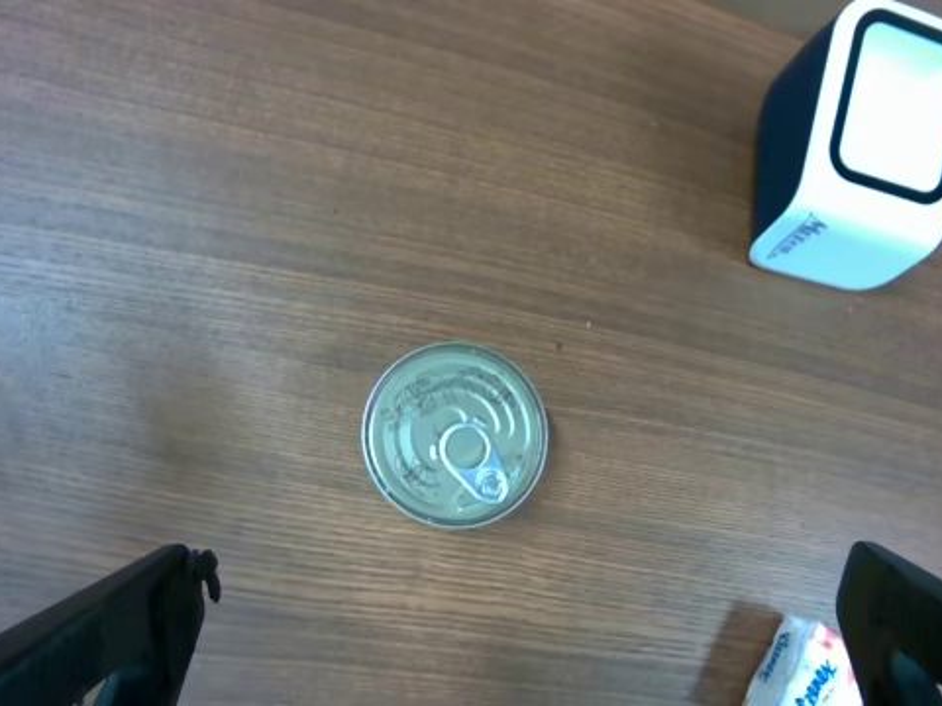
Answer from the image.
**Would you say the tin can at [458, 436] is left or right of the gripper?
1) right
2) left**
2

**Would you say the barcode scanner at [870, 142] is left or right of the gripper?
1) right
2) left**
1

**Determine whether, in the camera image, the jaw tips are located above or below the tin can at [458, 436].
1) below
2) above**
1

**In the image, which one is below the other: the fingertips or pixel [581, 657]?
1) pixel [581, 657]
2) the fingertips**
1

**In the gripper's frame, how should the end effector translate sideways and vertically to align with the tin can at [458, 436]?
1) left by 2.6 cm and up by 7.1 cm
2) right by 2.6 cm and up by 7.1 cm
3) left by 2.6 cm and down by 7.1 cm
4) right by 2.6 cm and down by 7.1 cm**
3

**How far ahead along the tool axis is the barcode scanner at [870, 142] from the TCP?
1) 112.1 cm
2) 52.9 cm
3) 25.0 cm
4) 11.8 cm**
3

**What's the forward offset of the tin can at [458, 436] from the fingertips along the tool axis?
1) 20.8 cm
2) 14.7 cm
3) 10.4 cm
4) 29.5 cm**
2

